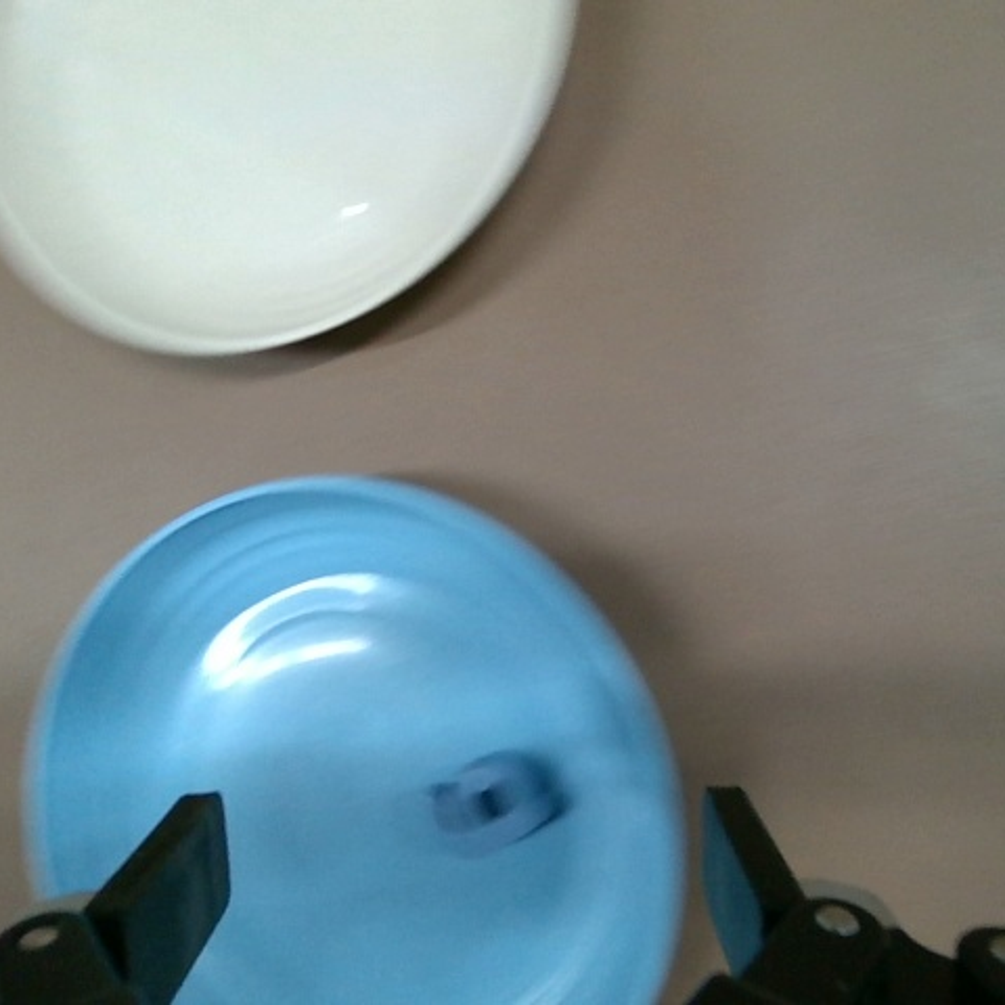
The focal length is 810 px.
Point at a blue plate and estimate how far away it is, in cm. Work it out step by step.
Pixel: (419, 723)
Edge pixels: (34, 741), (664, 741)
Span in pixels = 664 − 34 = 630 px
Actual span ≈ 19.7 cm
Depth = focal length × actual span / span in pixels = 810 × 19.7 / 630 = 25.3 cm
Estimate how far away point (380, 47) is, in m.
0.259
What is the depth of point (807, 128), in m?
0.228
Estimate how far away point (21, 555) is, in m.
0.294
